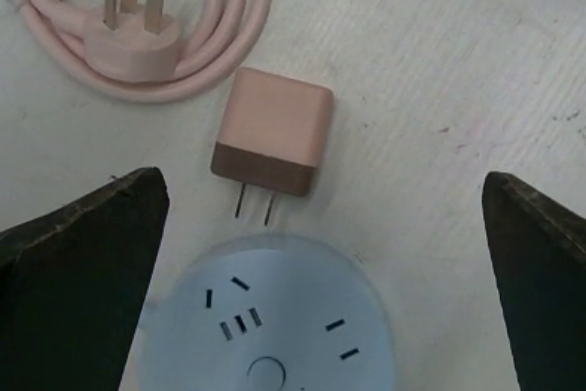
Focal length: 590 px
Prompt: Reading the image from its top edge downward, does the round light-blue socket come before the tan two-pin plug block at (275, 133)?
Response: no

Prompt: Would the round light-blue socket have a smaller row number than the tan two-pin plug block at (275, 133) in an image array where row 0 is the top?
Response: no

